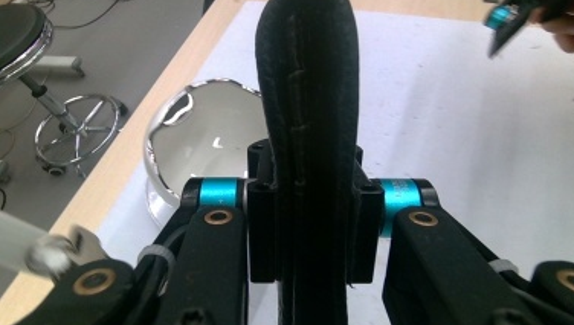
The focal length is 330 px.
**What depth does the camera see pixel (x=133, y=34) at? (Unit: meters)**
Pixel (x=133, y=34) sits about 1.650 m away.

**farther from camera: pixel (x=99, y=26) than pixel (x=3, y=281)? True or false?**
True

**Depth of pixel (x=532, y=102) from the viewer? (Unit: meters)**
It's roughly 0.391 m from the lens.

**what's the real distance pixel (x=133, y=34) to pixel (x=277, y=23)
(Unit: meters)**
Somewhere around 1.867 m.

